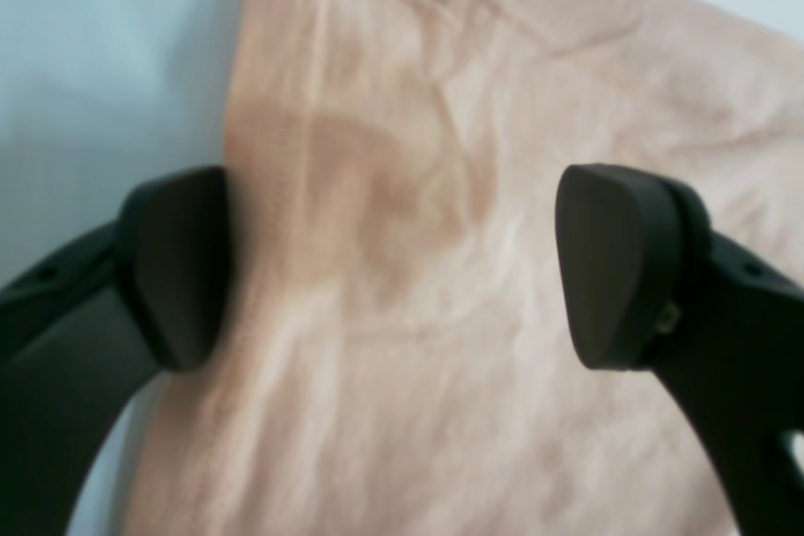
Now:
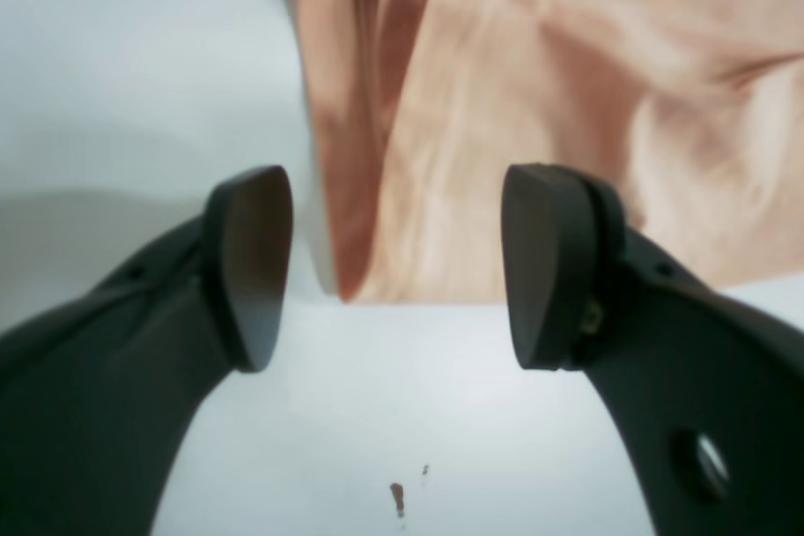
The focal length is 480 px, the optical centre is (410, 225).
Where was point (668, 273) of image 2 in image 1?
on the gripper
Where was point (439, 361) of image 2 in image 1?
out of view
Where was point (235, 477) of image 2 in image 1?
out of view
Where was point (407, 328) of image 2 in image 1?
out of view
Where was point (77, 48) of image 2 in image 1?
[380, 299]
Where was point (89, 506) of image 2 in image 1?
on the gripper
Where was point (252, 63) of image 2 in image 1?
[524, 333]
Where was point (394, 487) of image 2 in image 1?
out of view
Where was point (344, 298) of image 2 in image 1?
out of view
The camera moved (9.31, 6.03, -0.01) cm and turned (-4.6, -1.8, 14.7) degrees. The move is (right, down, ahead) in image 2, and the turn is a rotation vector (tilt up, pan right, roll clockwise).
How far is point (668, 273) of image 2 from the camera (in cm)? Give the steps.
Match in image 1: it moves with the camera, so can't triangulate
Depth: about 7.8 cm
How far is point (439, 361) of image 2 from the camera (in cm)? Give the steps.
Match in image 1: out of view, so can't triangulate
Depth: about 15.6 cm
